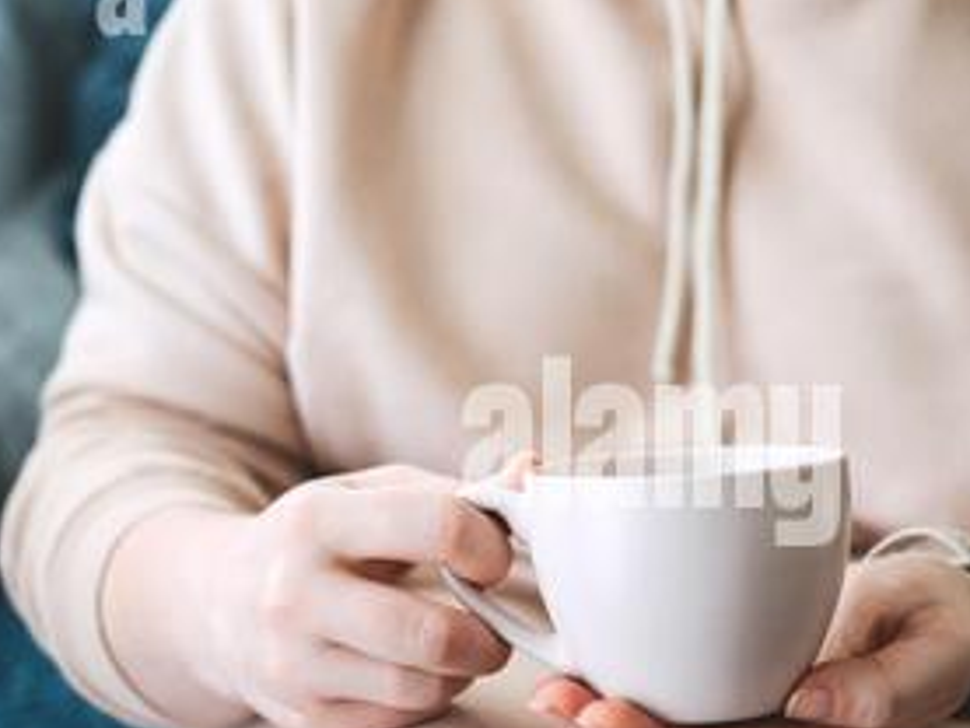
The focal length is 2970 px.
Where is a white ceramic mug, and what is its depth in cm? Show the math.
Position in the image: (677, 575)
Opposite edges: (446, 582), (845, 565)
Size in the image = √((845 - 446)² + (582 - 565)²) = 399 px
Actual size ≈ 11.2 cm
Distance from the camera = focal length · actual size / size in the image = 2970 · 11.2 / 399 = 83.4 cm
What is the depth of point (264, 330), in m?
1.071
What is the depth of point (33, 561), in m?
1.026
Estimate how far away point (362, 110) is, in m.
1.066
